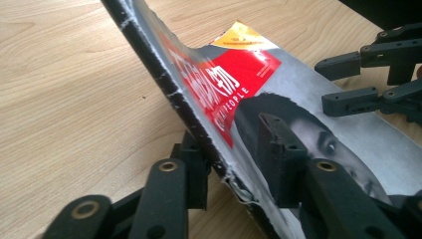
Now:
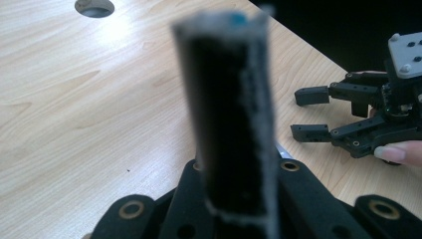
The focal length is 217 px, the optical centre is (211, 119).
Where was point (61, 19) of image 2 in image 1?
out of view
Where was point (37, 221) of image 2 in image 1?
[38, 138]
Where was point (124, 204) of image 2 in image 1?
on the gripper
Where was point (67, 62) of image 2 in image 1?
out of view
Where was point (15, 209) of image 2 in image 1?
[13, 124]
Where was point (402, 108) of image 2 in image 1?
out of view
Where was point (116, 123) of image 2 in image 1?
[131, 51]
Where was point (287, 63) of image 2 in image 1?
[315, 15]
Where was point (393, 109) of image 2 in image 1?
out of view
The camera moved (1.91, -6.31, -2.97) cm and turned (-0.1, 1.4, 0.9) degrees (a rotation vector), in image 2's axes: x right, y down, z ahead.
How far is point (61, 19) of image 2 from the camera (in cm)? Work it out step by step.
Same point in image 1: out of view, so can't triangulate
Estimated depth ~ 27.2 cm
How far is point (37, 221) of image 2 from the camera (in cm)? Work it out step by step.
Same point in image 1: (38, 138)
Lens distortion: small
Corrected for the turn = (38, 138) rotated by (0.1, -1.4, -0.9) degrees = (30, 141)
Disparity in y = 141 - 221 = -80 px
Pixels from centre = 141 - 119 = 22 px
Depth = (focal length * move down - pixels from centre * move ahead) / disparity = (217 * (-6.31) - 22 * (-2.97)) / (-80) = (-1369.27 - (-65.34)) / (-80) = -1303.93 / (-80) = 16.3 cm
